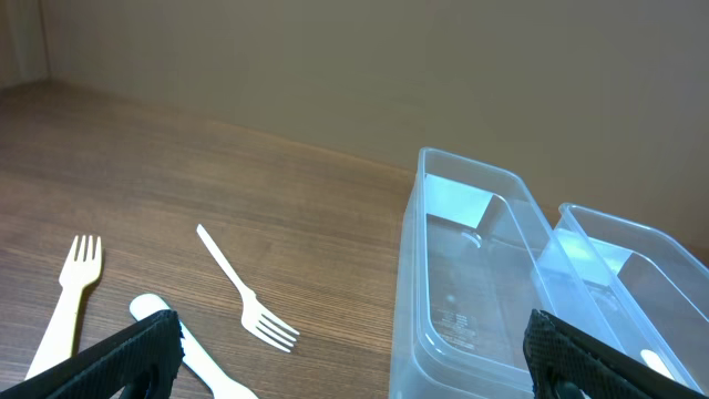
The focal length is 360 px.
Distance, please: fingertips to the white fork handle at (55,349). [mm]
244

